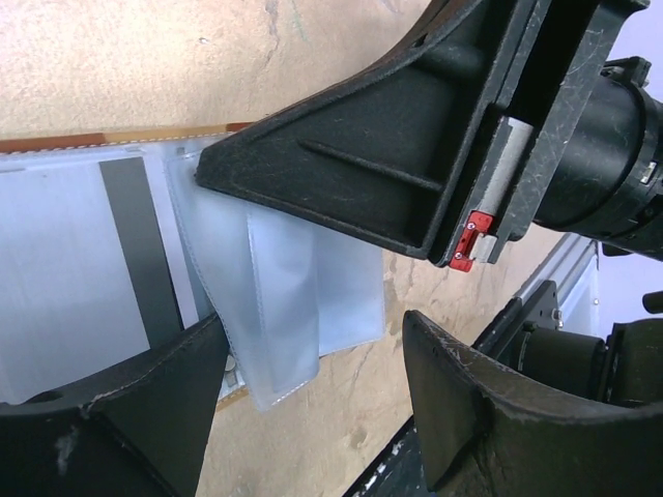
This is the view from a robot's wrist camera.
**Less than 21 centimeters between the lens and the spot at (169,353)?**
yes

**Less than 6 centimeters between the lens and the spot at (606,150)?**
no

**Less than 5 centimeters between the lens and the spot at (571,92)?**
no

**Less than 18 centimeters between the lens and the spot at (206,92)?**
yes

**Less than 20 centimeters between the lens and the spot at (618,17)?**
yes

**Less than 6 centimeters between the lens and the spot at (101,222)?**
no

